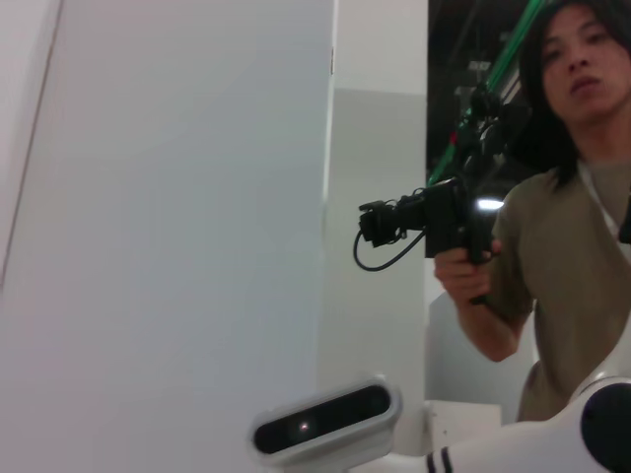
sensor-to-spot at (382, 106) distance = 1.94m
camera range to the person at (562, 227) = 1.04m
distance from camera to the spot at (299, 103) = 0.81m
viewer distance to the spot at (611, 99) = 0.96m
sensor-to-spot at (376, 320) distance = 1.73m
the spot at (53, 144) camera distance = 0.77m
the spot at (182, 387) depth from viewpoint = 0.70m
